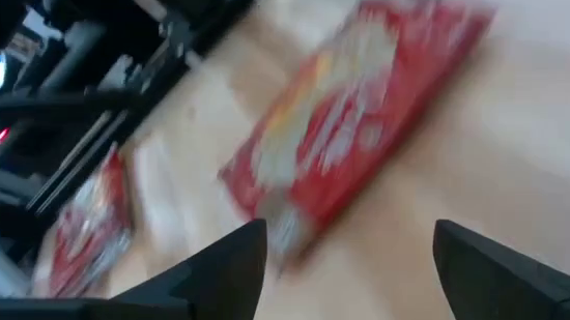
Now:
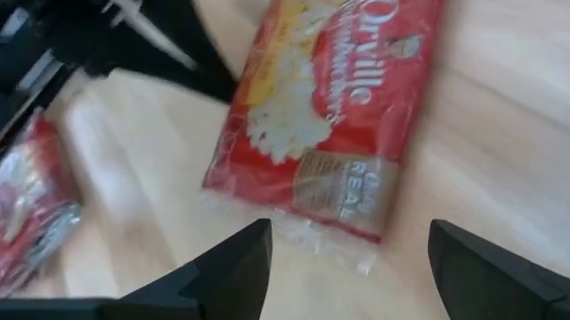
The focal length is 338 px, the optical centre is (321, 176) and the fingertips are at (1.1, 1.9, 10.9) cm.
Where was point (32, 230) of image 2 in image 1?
[91, 250]
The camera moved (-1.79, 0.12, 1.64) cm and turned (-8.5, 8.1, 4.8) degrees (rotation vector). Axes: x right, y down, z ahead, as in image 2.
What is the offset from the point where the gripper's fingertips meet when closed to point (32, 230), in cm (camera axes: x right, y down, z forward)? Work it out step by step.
In image 1: (91, 250)
Lens distortion: small
With the camera's turn undone = (91, 250) rotated by (8.5, -8.1, -4.8) degrees = (27, 227)
Parallax in x = 27 − 32 = -5 px, too small to triangulate
Depth ≈ 24.3 cm
Right of the camera ≈ -21.1 cm
Down from the camera ≈ 3.9 cm
Offset = (right, down, depth) − fingertips = (-21.1, 3.9, 24.3) − (1.1, 1.9, 10.9) = (-22.2, 2.0, 13.4) cm
If I closed now, would that point be between the fingertips? no
